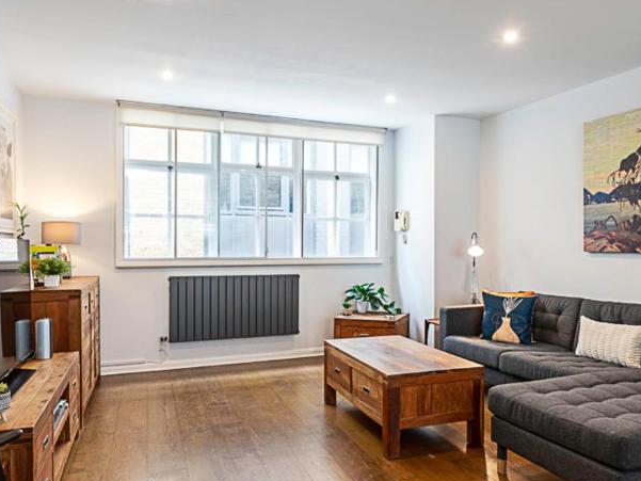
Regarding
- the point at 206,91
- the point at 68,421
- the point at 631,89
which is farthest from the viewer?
the point at 206,91

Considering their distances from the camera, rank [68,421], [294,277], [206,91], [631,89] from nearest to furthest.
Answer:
[68,421] < [631,89] < [206,91] < [294,277]

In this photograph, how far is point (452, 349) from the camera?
439cm

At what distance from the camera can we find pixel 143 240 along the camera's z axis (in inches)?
206

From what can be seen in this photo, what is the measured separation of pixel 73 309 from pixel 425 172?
3586mm

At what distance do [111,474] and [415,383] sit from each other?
5.72 feet

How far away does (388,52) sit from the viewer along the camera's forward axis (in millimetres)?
3668

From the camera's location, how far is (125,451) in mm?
3174

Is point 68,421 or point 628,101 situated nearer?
point 68,421

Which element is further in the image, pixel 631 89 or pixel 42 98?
pixel 42 98

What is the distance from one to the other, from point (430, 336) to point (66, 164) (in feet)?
12.9

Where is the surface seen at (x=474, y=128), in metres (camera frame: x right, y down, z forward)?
(1.64, -1.19, 5.58)

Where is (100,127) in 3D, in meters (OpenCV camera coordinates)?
(-2.06, -1.06, 5.10)

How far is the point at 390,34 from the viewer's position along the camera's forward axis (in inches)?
132

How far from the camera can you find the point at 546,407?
2.49 meters

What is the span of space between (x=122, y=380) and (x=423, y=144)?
3.78 m

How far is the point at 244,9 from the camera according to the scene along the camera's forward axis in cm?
302

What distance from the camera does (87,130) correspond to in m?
5.05

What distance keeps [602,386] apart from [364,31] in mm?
2509

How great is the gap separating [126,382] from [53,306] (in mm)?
1491

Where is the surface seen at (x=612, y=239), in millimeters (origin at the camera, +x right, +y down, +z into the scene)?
(2287, -8, 4028)

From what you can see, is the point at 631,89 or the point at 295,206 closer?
the point at 631,89

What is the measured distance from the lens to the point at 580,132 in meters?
4.39
